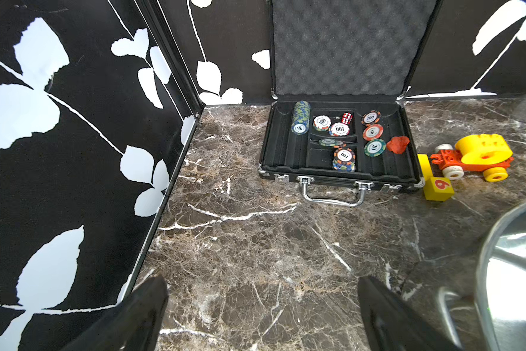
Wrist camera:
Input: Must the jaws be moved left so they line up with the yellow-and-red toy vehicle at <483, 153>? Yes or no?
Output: no
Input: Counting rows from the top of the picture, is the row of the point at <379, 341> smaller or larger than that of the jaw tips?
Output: larger
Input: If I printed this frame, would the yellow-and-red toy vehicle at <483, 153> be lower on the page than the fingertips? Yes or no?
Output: no
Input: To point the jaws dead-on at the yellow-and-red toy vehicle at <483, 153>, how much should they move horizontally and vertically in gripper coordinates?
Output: 370 mm to the right; 35 mm down
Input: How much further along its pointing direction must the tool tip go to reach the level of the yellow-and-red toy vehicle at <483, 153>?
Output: about 244 mm
